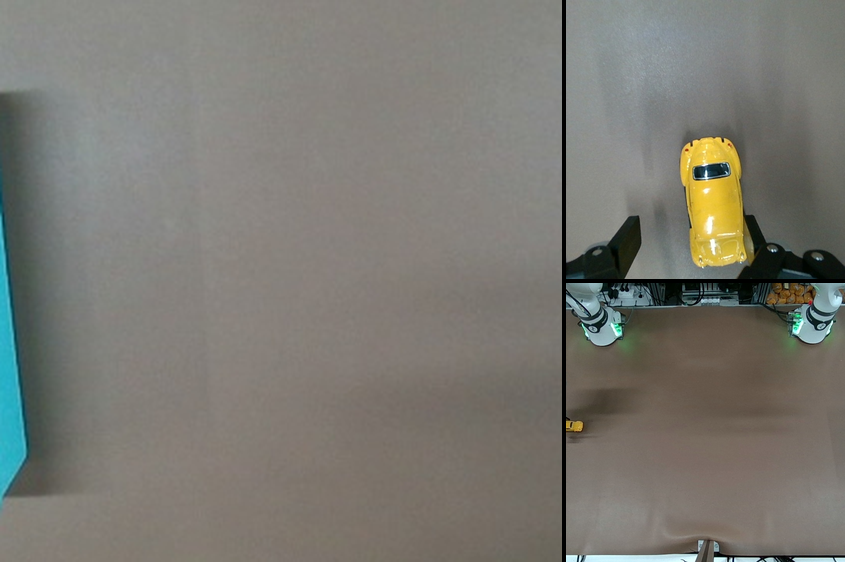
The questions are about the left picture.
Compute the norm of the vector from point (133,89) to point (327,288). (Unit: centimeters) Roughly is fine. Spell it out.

twenty-two centimetres

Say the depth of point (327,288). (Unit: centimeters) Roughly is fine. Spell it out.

sixty-three centimetres

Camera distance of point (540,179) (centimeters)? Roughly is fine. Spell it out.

sixty-three centimetres

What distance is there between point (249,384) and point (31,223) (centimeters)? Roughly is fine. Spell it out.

twenty-two centimetres

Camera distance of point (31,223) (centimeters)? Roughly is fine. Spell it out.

sixty-two centimetres

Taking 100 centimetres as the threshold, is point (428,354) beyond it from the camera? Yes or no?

no

